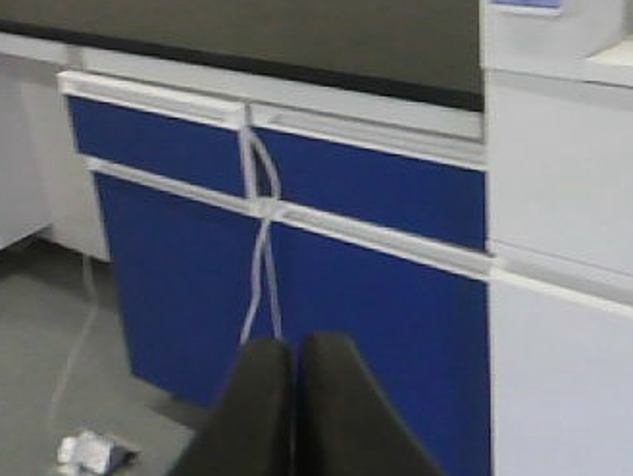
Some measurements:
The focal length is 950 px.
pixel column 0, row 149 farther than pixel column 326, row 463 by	220 cm
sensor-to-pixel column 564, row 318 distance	93 cm
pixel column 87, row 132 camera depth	152 cm
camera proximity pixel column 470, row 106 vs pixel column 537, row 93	pixel column 537, row 93
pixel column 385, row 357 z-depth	129 cm
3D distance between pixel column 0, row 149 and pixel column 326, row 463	234 cm
